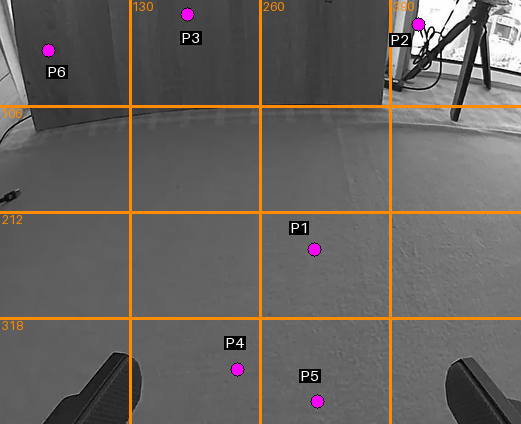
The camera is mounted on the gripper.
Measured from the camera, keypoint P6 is 46.4 cm away.
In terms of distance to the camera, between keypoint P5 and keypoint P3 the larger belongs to keypoint P3.
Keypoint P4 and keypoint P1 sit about 13.0 cm from each other.
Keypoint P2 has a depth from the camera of 52.5 cm.
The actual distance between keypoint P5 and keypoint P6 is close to 57.6 cm.
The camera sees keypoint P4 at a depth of 25.5 cm.
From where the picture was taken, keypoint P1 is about 33.1 cm away.
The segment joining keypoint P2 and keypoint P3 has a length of 36.7 cm.
